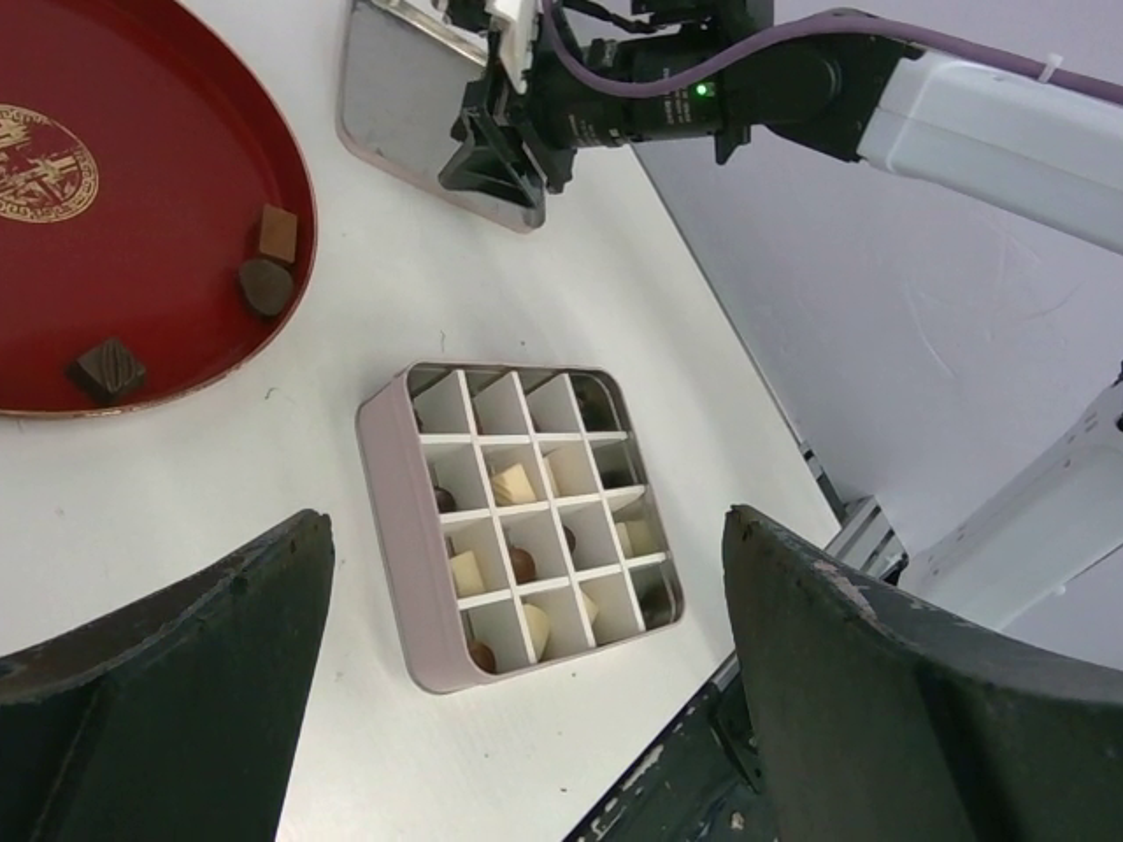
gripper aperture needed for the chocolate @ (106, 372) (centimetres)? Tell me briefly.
A grasp on the chocolate @ (106, 372) requires a jaw opening of about 2.7 centimetres.
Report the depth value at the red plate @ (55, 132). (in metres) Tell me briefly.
In this image, the depth of the red plate @ (55, 132) is roughly 0.406 metres.
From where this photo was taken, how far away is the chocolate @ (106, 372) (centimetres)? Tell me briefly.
The chocolate @ (106, 372) sits 36.0 centimetres from the camera.
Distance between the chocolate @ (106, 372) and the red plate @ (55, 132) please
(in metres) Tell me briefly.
As the crow flies, the chocolate @ (106, 372) to the red plate @ (55, 132) is 0.151 metres.
